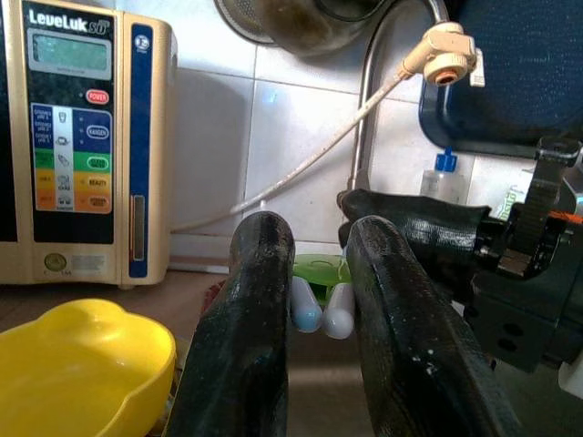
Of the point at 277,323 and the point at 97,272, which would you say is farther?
the point at 97,272

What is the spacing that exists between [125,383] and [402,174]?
49.7 centimetres

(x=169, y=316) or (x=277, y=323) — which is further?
(x=169, y=316)

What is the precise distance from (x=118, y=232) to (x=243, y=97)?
27.0 centimetres

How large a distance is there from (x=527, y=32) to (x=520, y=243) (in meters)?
0.527

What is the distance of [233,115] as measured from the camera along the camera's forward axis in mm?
533

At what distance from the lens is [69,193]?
35.0cm

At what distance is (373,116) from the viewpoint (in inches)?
22.45

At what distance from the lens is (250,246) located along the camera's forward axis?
8.5 centimetres

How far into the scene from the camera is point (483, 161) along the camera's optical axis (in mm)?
624

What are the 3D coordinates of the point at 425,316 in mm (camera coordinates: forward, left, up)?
(62, -22, -17)

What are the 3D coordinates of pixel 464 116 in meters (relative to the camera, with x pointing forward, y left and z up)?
(0.546, -0.255, 0.148)

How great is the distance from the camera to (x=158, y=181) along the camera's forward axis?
0.372 meters

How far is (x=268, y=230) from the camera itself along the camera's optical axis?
9.2 centimetres

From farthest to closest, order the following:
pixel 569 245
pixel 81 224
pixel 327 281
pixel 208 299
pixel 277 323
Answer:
pixel 208 299 > pixel 81 224 > pixel 569 245 > pixel 327 281 > pixel 277 323

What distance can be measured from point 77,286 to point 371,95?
45.9 centimetres

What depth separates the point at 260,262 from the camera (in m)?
0.077

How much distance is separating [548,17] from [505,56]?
7.2cm

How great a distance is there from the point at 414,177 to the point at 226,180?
1.010 feet

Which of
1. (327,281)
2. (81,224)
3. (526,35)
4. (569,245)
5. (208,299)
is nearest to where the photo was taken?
(327,281)

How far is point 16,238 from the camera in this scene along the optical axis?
1.138 ft

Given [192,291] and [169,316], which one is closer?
[169,316]

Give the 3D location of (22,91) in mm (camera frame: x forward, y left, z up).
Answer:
(326, 244, 110)
